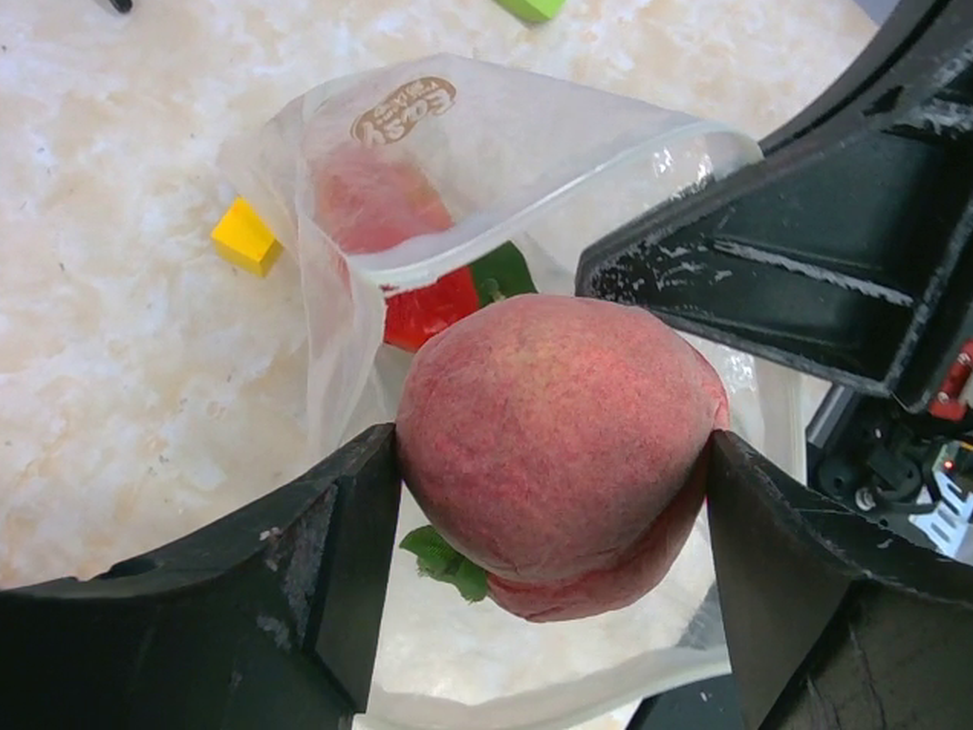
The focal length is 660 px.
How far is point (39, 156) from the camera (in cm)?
31.4
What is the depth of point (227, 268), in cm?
33.1
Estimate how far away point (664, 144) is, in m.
0.159
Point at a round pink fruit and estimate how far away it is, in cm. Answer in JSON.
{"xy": [562, 401], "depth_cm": 12.3}
